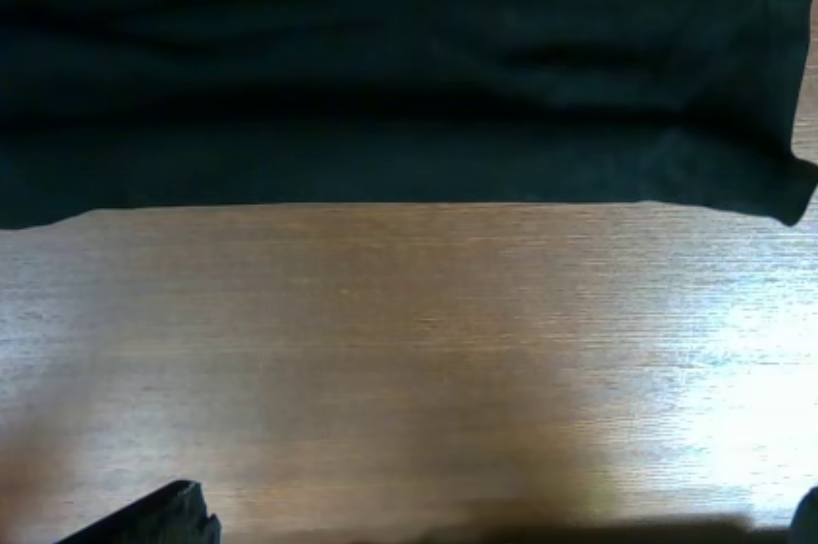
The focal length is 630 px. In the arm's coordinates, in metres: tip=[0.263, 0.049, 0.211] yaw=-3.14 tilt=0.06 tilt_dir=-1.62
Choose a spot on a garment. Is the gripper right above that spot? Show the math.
Garment: pixel (126, 74)
Where the gripper would land: (501, 196)
Offset right in the picture: about -0.165 m
Offset up in the picture: about 0.054 m
Picture right, in the arm's axes = (cos(yaw), sin(yaw)) = (cos(-3.14), sin(-3.14)) = (-1.000, -0.002)
Picture up, in the arm's axes = (-sin(yaw), cos(yaw)) = (0.002, -1.000)
Move = offset right * picture right + offset up * picture up = -0.165 * (-1.000, -0.002) + 0.054 * (0.002, -1.000) = (0.165, -0.054) m
Target = tip + move = (0.263, 0.049) + (0.165, -0.054) = (0.428, -0.005) m
Length of the move = sqrt(0.165^2 + (-0.054)^2) = 0.174 m
Lined up (within 0.02 m)? 0.174 >= 0.02, so no
